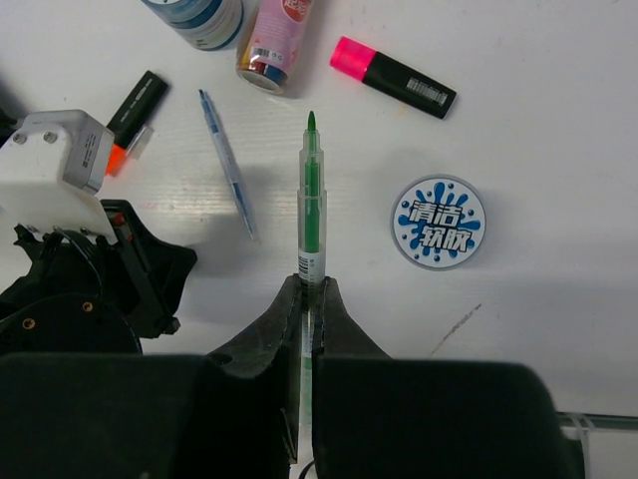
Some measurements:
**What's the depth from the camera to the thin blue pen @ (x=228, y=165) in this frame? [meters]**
0.344

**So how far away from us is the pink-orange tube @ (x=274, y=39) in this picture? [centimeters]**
29.7

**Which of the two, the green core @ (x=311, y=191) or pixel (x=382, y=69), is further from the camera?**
pixel (x=382, y=69)

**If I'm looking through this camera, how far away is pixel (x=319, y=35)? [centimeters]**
33.4

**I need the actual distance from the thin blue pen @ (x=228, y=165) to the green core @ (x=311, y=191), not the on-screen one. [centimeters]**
23.4

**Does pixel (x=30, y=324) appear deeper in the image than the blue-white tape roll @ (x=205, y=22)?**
no

